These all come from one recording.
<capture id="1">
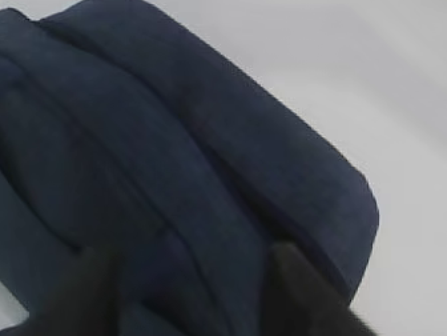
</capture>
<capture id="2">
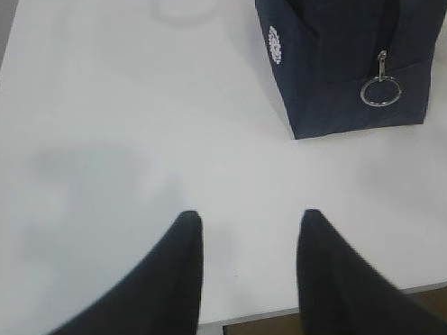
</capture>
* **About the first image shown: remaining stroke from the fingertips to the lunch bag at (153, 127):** 0.168 meters
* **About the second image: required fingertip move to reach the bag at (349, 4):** right 0.074 meters / up 0.041 meters / forward 0.233 meters
